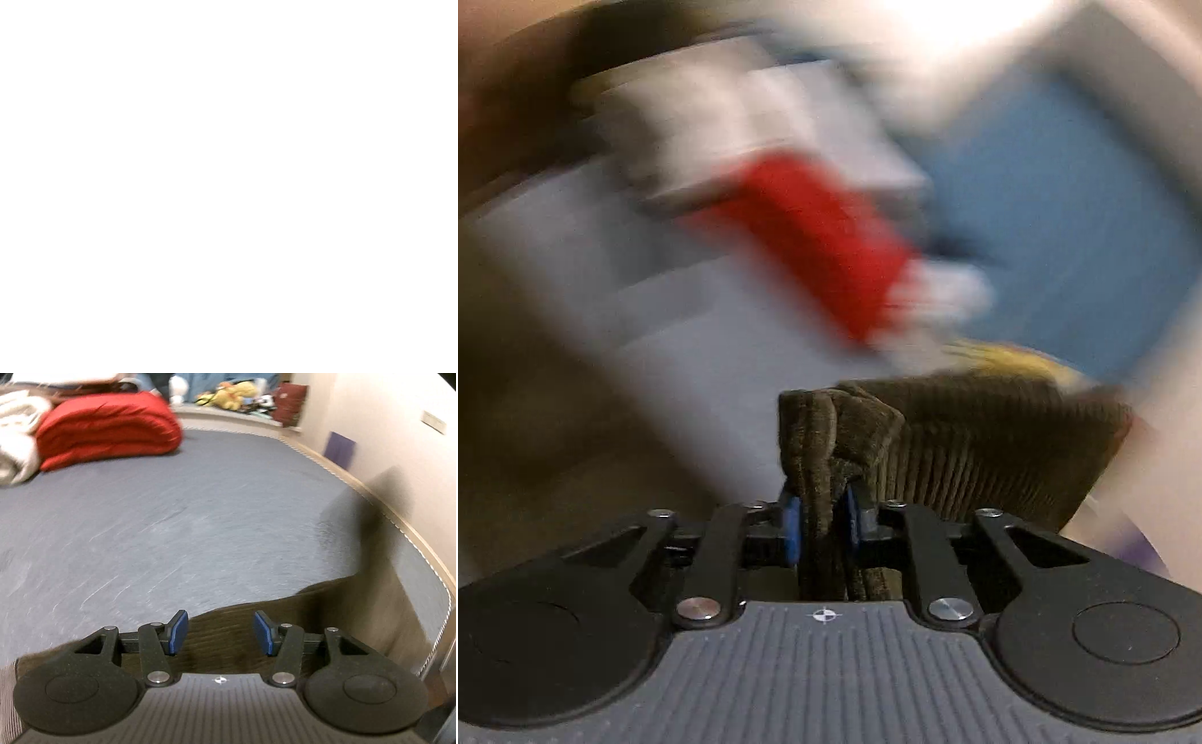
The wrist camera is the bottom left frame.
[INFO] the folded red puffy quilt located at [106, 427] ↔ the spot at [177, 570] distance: 0.613 meters.
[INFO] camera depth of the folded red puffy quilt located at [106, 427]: 0.530 meters.
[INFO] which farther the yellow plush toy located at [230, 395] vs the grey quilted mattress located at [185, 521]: The yellow plush toy.
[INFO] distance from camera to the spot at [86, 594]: 0.275 meters.
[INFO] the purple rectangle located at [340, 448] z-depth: 1.110 meters.
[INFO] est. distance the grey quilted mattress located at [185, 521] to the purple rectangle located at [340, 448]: 1.293 meters.
